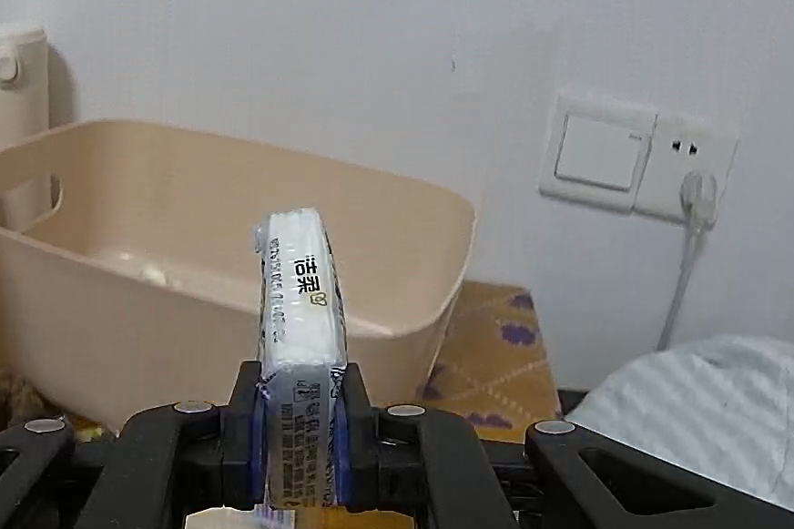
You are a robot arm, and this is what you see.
Which is farther away in this picture, the white tissue packet at (x=302, y=318) or the beige container? Tell me briefly.
Answer:
The beige container, by depth.
